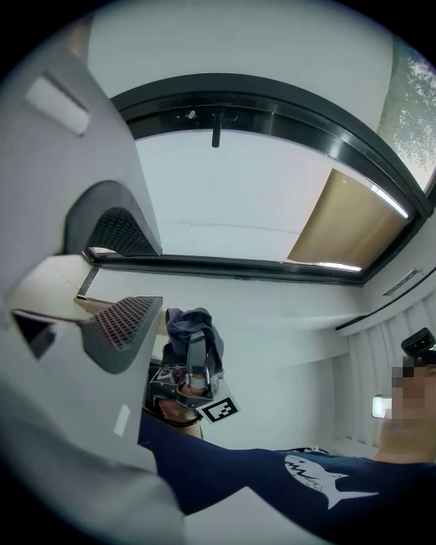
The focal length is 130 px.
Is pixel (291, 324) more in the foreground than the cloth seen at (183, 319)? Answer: no
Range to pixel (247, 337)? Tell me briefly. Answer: The range from the camera to pixel (247, 337) is 120.6 cm.
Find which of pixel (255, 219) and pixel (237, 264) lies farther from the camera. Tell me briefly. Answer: Comparing how far pixel (255, 219) and pixel (237, 264) are from the camera, the farther is pixel (237, 264).
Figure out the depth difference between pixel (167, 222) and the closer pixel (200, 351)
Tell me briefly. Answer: The difference in camera distance, pixel (167, 222) minus pixel (200, 351), is 46.8 cm.
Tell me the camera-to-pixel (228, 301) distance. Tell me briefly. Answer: Along the camera's viewing axis, pixel (228, 301) is 87.2 cm out.
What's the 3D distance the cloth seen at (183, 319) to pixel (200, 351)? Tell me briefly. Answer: The Euclidean distance from the cloth seen at (183, 319) to pixel (200, 351) measures 5.6 cm.
